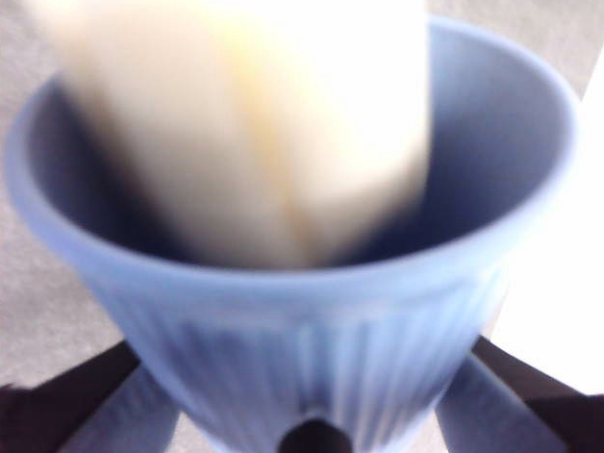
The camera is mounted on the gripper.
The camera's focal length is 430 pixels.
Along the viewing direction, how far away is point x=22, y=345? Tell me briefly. Along the camera's viewing axis, point x=22, y=345 is 19.2 centimetres out.
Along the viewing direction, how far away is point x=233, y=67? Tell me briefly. Along the camera's viewing axis, point x=233, y=67 is 7.8 centimetres out.
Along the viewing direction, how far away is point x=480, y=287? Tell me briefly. Along the camera's viewing axis, point x=480, y=287 is 5.9 centimetres out.
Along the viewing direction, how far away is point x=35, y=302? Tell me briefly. Along the camera's viewing axis, point x=35, y=302 is 18.9 centimetres out.
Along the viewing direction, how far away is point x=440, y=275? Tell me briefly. Along the camera's viewing axis, point x=440, y=275 is 5.2 centimetres out.
